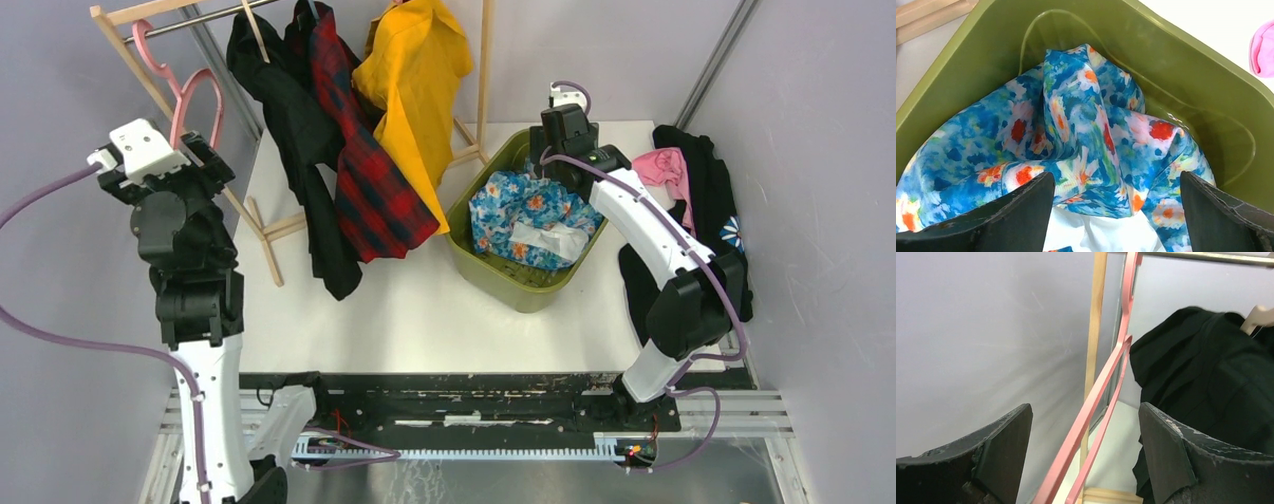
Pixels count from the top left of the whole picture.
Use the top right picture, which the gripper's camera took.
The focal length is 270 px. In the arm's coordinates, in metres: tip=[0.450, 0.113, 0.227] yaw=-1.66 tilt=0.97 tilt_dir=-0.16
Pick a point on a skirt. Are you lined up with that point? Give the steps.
Skirt: at (1074, 139)
Where the gripper would land if it went straight down: (1110, 174)
Error right in the image ≈ -0.024 m
Error up in the image ≈ 0.024 m
Image right, in the arm's axes = (cos(yaw), sin(yaw)) = (cos(-1.66), sin(-1.66)) = (-0.089, -0.996)
Image up, in the arm's axes = (-sin(yaw), cos(yaw)) = (0.996, -0.089)
Move = error right · image right + error up · image up = -0.024 · (-0.089, -0.996) + 0.024 · (0.996, -0.089) = (0.026, 0.022) m
New position = tip + move = (0.450, 0.113) + (0.026, 0.022) = (0.476, 0.135) m
Distance to move = √(0.026² + 0.022²) = 0.034 m
Lined up (within 0.02 m)? 0.034 ≥ 0.02, so no
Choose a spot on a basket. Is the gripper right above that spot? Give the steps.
Basket: at (1229, 64)
Where the gripper would land if it went straight down: (1110, 174)
Error right in the image ≈ 0.091 m
Error up in the image ≈ 0.082 m
Image right, in the arm's axes = (cos(yaw), sin(yaw)) = (cos(-1.66), sin(-1.66)) = (-0.089, -0.996)
Image up, in the arm's axes = (-sin(yaw), cos(yaw)) = (0.996, -0.089)
Move = error right · image right + error up · image up = 0.091 · (-0.089, -0.996) + 0.082 · (0.996, -0.089) = (0.074, -0.098) m
New position = tip + move = (0.450, 0.113) + (0.074, -0.098) = (0.524, 0.015) m
Distance to move = √(0.074² + (-0.098)²) = 0.123 m
Lined up (within 0.02 m)? 0.123 ≥ 0.02, so no
